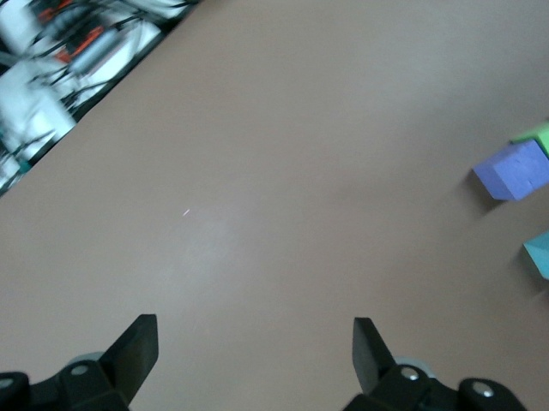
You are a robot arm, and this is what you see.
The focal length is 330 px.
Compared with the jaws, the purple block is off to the right.
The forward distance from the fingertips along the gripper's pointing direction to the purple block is 28.9 cm.
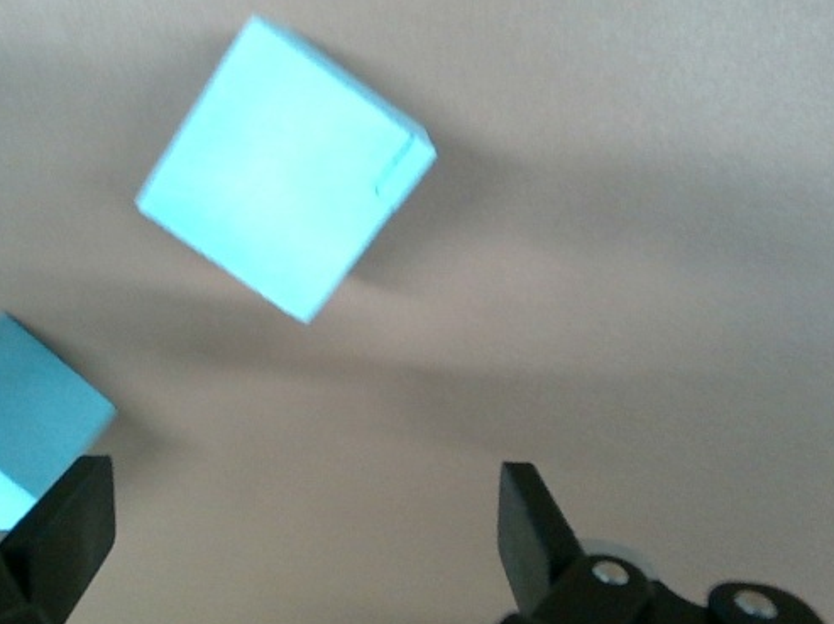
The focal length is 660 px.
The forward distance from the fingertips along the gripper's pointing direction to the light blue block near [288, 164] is 2.0 cm.
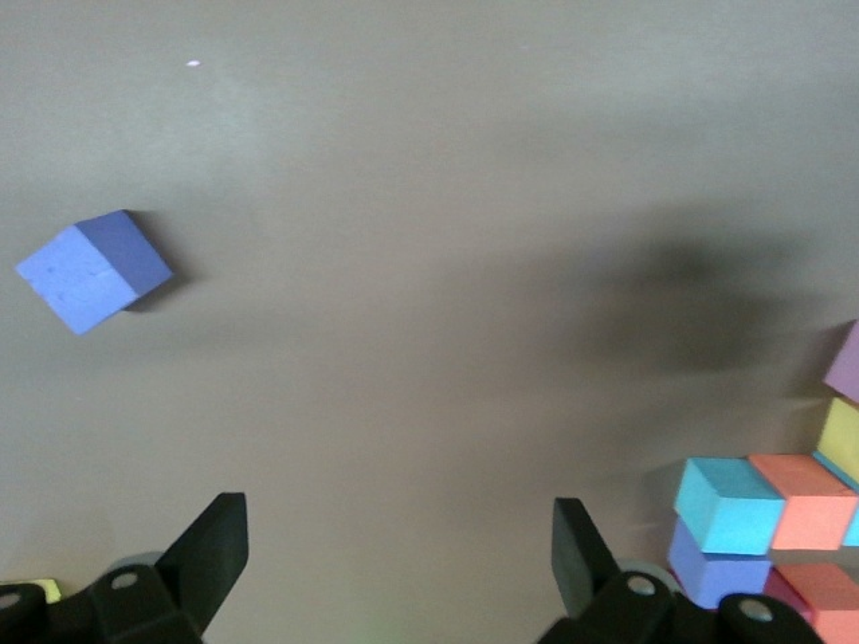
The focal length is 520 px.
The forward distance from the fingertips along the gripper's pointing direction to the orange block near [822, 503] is 26.9 cm.
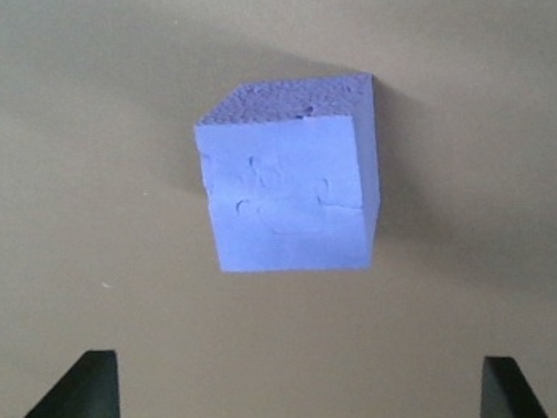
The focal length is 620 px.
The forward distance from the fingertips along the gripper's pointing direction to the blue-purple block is 6.1 cm.
